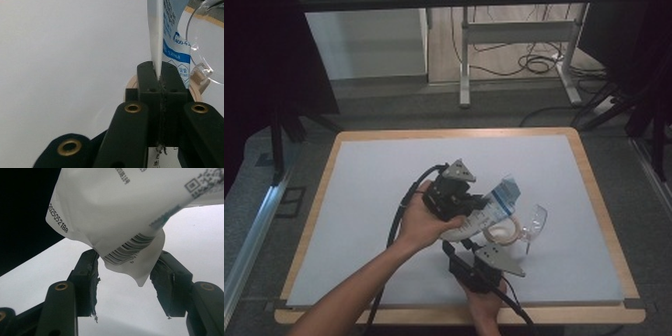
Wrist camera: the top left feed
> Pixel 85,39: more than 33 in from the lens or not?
no
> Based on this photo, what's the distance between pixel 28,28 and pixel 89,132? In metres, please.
0.225 m
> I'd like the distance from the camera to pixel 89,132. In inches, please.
10.9 in
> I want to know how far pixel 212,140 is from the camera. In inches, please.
2.3 in
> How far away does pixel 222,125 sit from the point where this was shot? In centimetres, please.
6.4 cm
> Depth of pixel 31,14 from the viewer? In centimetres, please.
39.6 cm
